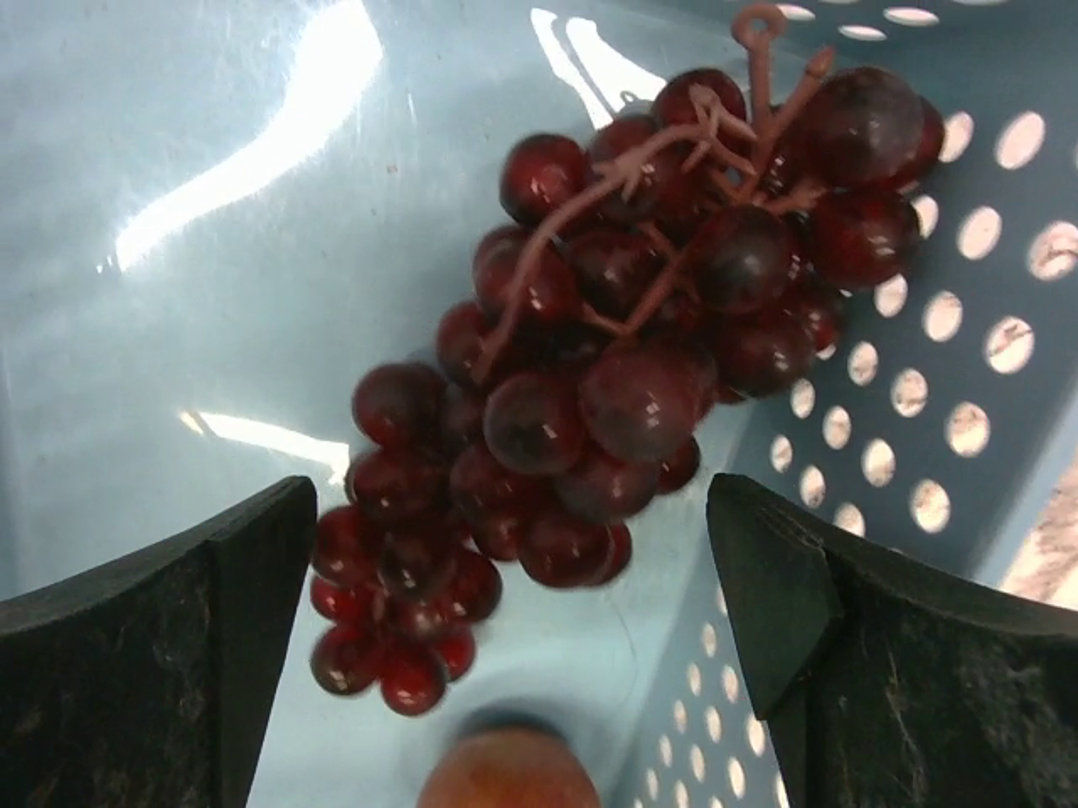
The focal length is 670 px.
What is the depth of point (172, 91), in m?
0.140
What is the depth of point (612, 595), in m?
0.199
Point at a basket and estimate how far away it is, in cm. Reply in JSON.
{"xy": [226, 310], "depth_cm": 15.9}
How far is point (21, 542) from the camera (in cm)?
18.0
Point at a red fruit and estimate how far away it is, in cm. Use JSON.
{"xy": [544, 172], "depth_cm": 12.5}
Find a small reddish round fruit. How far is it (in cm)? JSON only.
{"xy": [346, 657], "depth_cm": 15.9}
